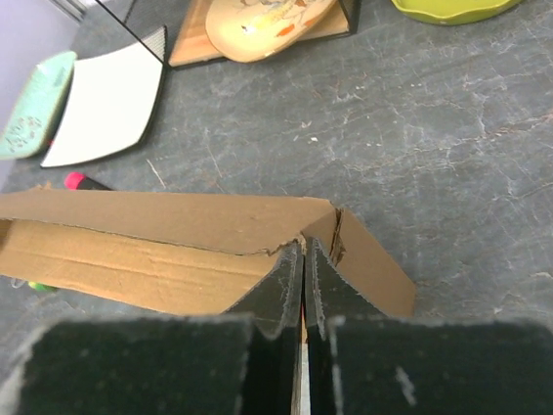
Question: How far am I from the box at column 186, row 254, measured at the fingertips? In inches, please.
Answer: 3.3 inches

